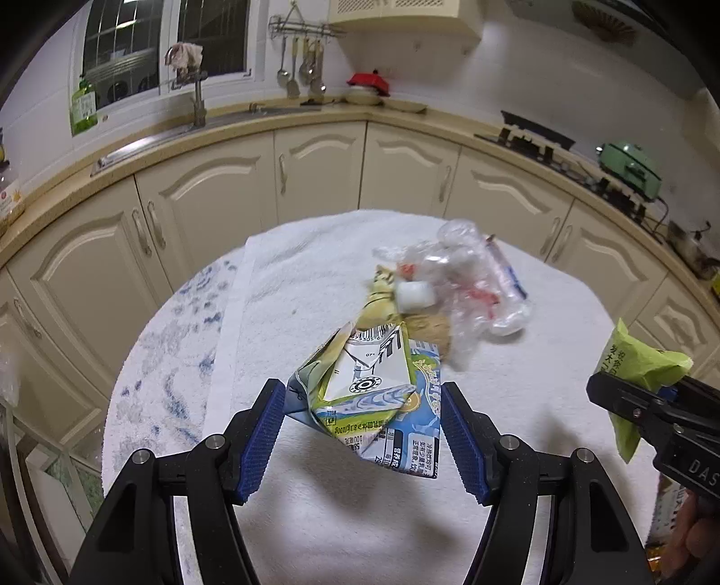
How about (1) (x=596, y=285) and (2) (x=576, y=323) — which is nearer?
(2) (x=576, y=323)

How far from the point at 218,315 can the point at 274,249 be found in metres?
0.106

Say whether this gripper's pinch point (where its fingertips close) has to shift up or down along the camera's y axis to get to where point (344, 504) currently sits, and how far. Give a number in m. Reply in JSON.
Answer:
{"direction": "down", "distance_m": 0.073}

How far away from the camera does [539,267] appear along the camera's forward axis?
346 mm

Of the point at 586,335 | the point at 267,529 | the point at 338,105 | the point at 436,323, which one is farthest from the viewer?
the point at 338,105

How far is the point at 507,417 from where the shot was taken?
18.6 cm

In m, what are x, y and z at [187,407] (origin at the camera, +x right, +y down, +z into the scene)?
(-0.124, 0.065, 0.173)

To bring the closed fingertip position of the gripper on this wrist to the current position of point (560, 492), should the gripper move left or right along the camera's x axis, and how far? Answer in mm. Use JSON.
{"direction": "right", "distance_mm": 61}

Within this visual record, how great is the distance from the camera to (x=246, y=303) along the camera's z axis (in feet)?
0.813

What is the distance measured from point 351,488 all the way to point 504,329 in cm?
18.9

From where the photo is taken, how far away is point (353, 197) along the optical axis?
3.641 feet

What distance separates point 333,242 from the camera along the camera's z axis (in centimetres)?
32.3

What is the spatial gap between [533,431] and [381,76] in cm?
179.6

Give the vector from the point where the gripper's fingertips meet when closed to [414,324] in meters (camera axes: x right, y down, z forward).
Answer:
(0.041, -0.029, 0.088)

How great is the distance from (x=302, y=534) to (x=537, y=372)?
0.731 feet

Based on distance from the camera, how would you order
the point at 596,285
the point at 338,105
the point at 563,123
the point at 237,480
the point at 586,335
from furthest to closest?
the point at 338,105
the point at 563,123
the point at 596,285
the point at 586,335
the point at 237,480

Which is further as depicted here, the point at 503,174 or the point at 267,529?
the point at 503,174

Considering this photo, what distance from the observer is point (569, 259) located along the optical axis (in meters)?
0.705

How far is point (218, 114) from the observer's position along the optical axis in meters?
0.896

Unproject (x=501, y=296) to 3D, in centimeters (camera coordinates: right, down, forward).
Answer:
(13.3, -1.9, 24.9)

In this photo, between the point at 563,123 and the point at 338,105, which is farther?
the point at 338,105

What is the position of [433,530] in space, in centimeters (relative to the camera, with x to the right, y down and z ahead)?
(4.2, 12.4, 13.0)

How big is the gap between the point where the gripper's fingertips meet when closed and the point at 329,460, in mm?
63

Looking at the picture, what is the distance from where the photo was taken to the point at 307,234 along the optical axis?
32.9 centimetres

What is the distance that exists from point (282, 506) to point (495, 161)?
93.0cm

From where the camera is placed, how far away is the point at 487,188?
778mm

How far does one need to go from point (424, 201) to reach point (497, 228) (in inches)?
11.11
